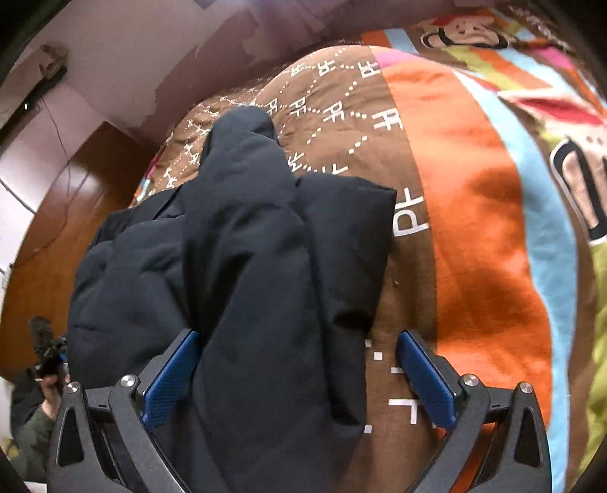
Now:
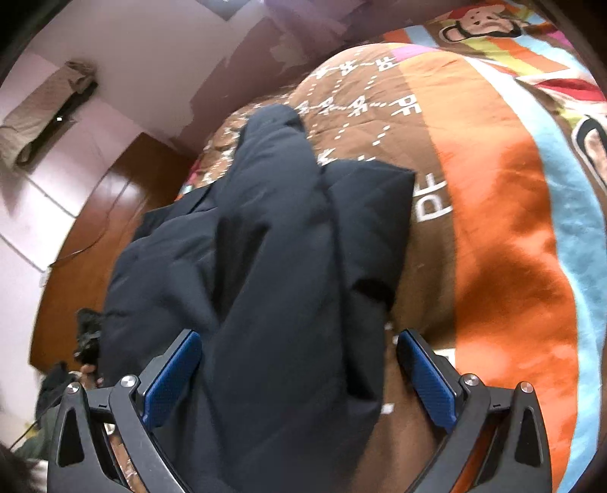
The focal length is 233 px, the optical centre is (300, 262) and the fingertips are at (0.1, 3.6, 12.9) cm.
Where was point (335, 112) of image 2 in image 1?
[308, 115]
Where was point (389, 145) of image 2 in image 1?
[365, 155]
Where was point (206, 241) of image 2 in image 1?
[175, 252]
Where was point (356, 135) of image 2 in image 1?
[330, 142]
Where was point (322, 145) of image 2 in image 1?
[292, 148]
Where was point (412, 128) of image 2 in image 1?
[392, 140]
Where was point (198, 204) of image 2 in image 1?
[164, 209]
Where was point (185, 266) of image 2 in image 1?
[155, 279]
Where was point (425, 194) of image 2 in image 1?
[401, 208]
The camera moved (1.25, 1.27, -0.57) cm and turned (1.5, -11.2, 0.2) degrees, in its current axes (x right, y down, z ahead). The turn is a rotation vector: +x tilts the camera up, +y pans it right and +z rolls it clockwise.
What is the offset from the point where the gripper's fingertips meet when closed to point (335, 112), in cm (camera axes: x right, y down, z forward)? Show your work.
Same point in image 1: (308, 115)
Lens distortion: too large to triangulate
Depth by eye ≈ 23.9 cm
Right of the camera ≈ 4.3 cm
Down from the camera ≈ -18.3 cm
From the fingertips = (right, down, depth) - fingertips = (4.3, -18.3, 23.9) - (0.1, 3.6, 12.9) = (4.2, -21.9, 11.0) cm
Between the fingers? no
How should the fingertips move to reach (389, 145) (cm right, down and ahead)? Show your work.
Same point in image 1: (365, 155)
Lens distortion: too large to triangulate
Depth by eye ≈ 15.0 cm
Right of the camera ≈ 6.7 cm
Down from the camera ≈ -8.9 cm
From the fingertips = (right, down, depth) - fingertips = (6.7, -8.9, 15.0) - (0.1, 3.6, 12.9) = (6.6, -12.5, 2.1) cm
Between the fingers? no
